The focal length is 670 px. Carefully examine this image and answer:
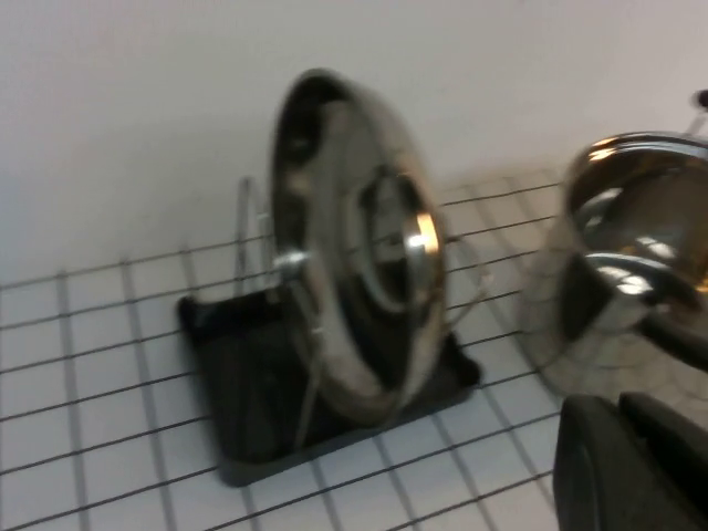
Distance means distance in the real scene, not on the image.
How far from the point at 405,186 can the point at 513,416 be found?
0.995 ft

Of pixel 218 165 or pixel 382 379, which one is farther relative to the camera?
pixel 218 165

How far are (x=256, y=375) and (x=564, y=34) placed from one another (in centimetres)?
42.1

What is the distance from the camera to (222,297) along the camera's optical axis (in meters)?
0.603

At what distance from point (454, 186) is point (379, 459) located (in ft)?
1.164

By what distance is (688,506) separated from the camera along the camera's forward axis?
0.076 metres

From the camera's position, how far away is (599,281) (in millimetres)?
458

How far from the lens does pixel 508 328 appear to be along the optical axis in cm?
61.9

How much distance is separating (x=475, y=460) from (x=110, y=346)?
307 millimetres

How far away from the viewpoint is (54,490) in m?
0.461

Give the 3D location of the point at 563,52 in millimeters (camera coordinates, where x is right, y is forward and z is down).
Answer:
(205, 645, -213)

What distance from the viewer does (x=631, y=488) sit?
79mm

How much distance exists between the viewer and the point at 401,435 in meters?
0.524

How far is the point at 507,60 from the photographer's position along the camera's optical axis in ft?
2.043

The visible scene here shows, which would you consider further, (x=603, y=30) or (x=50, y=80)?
(x=603, y=30)

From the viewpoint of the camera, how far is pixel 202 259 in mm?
633

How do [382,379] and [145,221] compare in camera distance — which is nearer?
[382,379]

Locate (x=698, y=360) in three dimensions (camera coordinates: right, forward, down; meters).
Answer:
(0.215, 0.415, 0.053)

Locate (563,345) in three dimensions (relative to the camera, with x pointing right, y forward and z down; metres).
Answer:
(0.167, 0.523, 0.056)

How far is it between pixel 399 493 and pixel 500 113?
389 mm

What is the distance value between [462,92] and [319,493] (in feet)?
1.260
